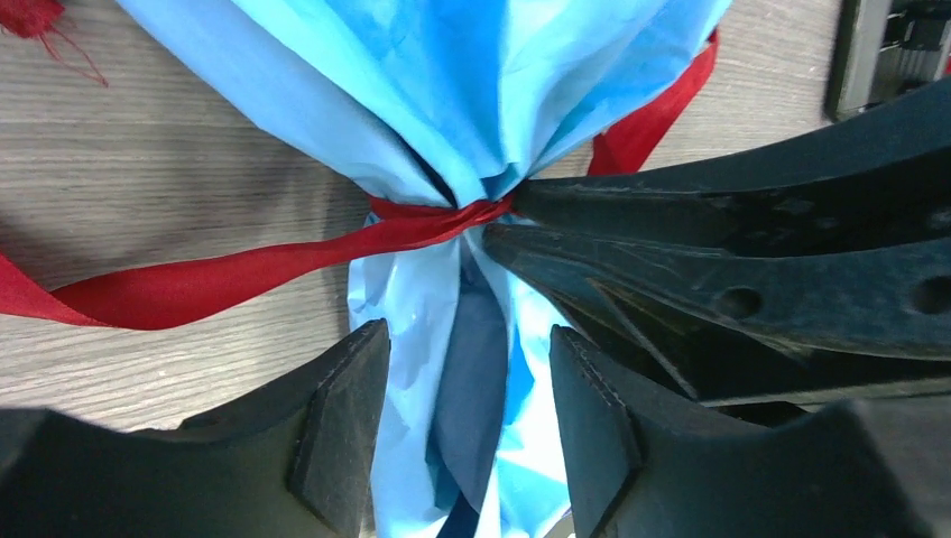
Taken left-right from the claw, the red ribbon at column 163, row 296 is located 9.2 centimetres left.
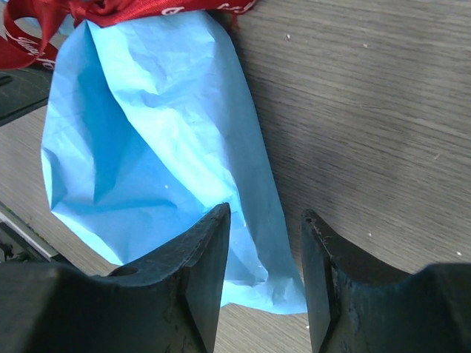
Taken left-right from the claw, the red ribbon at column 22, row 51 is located 15.5 centimetres left.
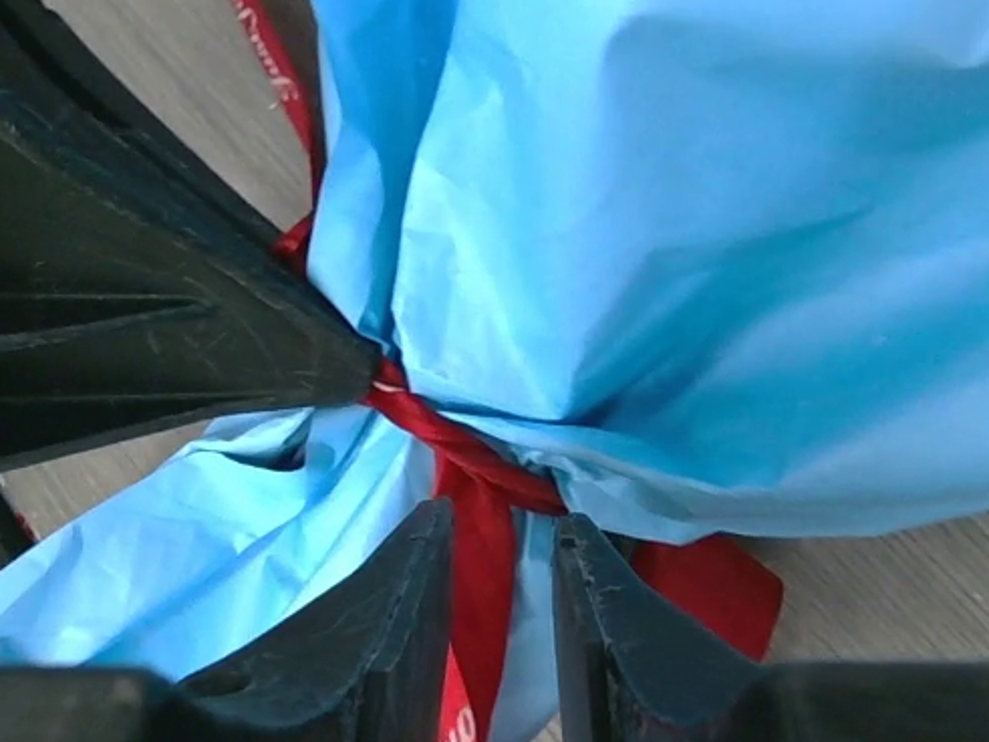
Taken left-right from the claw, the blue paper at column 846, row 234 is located 5.1 centimetres right.
